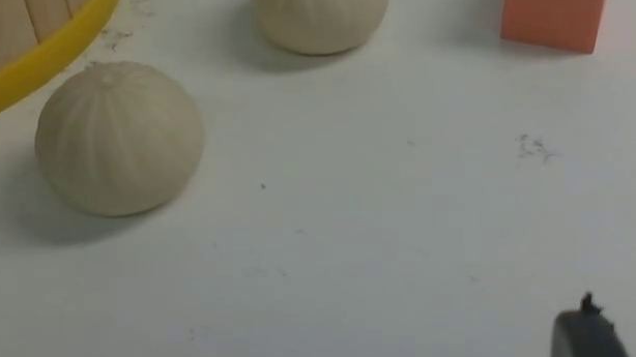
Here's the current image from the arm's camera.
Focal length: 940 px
Which lies at the greater depth: the surface at <582, 215> or the surface at <471, 2>? Use a full sentence. When the surface at <582, 215> and the surface at <471, 2> are compared by camera distance, the farther is the surface at <471, 2>.
Please report the distance between the lens and the surface at <387, 17>. Use a full sentence. In this image, the depth of the surface at <387, 17> is roughly 14.2 inches.
Checking: how far is the surface at <112, 70> from my camera right now? Use a full sentence. The surface at <112, 70> is at a depth of 11.3 inches.
what is distance of the surface at <452, 109> to the camera
Use a full sentence. The camera depth at the surface at <452, 109> is 12.7 inches.
